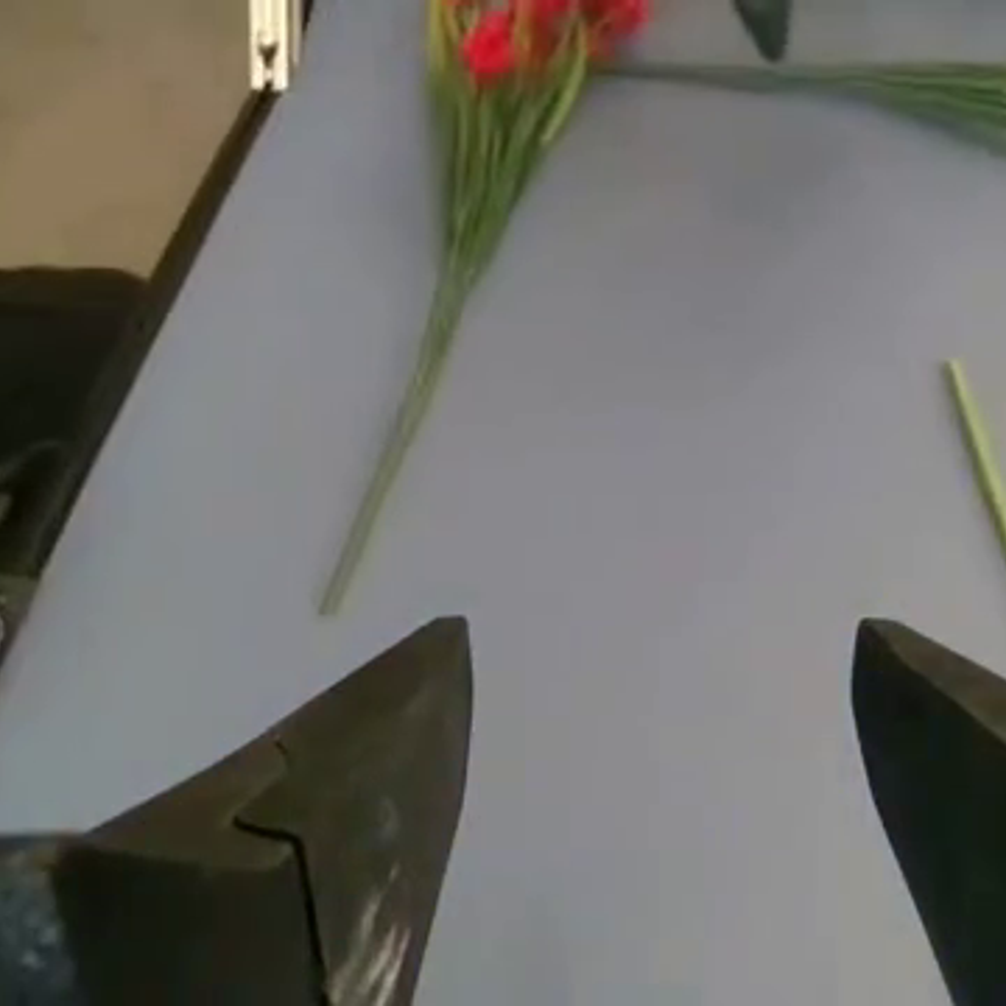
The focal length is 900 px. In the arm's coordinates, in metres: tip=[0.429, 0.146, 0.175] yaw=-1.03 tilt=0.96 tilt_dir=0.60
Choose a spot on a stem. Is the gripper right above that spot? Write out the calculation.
Stem: at (462, 275)
Where the gripper would land: (679, 913)
Gap right in the image ≈ -0.077 m
Gap up in the image ≈ 0.242 m
Image right, in the arm's axes = (cos(yaw), sin(yaw)) = (cos(-1.03), sin(-1.03)) = (0.515, -0.857)
Image up, in the arm's axes = (-sin(yaw), cos(yaw)) = (0.857, 0.515)
Move = gap right × image right + gap up × image up = -0.077 × (0.515, -0.857) + 0.242 × (0.857, 0.515) = (0.168, 0.191) m
Target = tip + move = (0.429, 0.146) + (0.168, 0.191) = (0.597, 0.337) m
Length of the move = √(0.168² + 0.191²) = 0.254 m
Lined up (within 0.02 m)? 0.254 ≥ 0.02, so no
